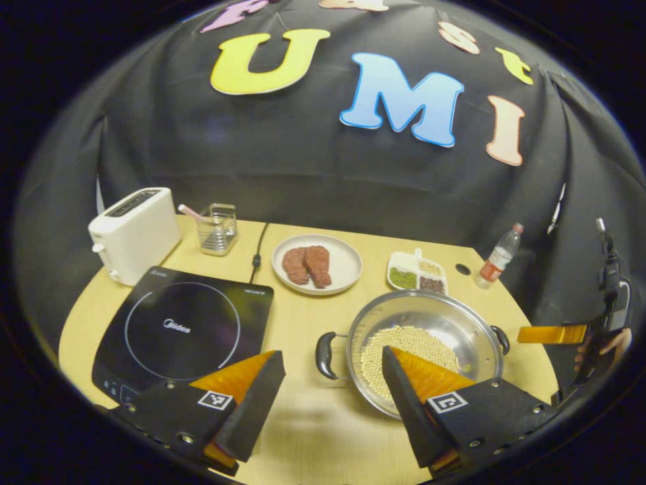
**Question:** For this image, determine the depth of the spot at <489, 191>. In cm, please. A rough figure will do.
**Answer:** The camera is separated from the spot at <489, 191> by 62 cm.

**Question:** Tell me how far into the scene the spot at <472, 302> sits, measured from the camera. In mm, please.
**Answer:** The camera is separated from the spot at <472, 302> by 467 mm.

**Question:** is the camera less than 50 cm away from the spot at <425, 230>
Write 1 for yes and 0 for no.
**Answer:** 0

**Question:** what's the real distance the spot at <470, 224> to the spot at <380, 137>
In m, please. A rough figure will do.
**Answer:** The distance separating the spot at <470, 224> and the spot at <380, 137> is roughly 0.52 m.

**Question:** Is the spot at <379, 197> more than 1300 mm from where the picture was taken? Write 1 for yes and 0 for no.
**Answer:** 0

